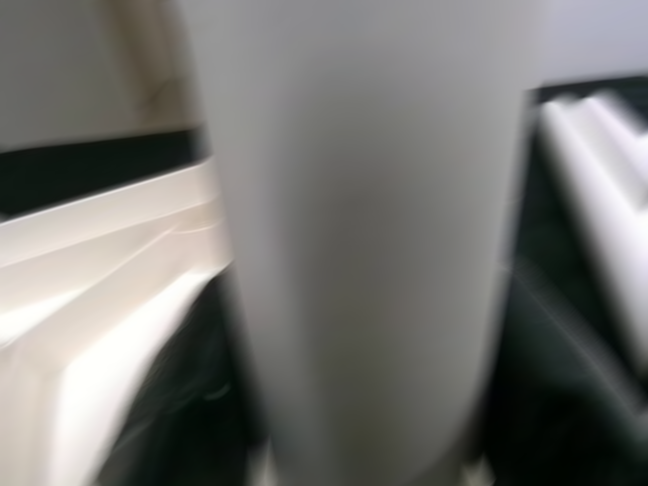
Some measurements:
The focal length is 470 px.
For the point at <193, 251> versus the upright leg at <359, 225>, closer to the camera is the upright leg at <359, 225>.
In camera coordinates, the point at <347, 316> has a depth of 55 mm.
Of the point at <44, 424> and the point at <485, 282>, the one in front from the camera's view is the point at <485, 282>.
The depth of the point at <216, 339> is 63 mm.
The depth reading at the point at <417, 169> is 54 mm.
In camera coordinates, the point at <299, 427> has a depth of 64 mm.
